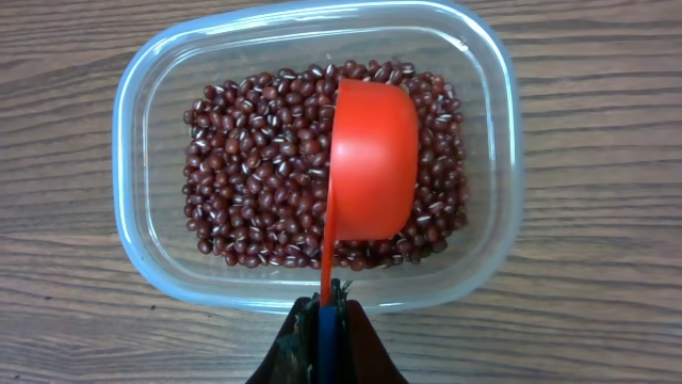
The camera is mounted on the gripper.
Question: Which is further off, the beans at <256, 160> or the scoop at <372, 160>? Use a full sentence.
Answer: Of the beans at <256, 160> and the scoop at <372, 160>, the one sitting further away is the beans.

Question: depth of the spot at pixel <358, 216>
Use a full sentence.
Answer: The distance between the lens and the spot at pixel <358, 216> is 0.117 m.

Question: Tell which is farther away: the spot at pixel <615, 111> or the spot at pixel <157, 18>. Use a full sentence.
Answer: Comparing the spot at pixel <615, 111> with the spot at pixel <157, 18>, the object at greater depth is the spot at pixel <157, 18>.

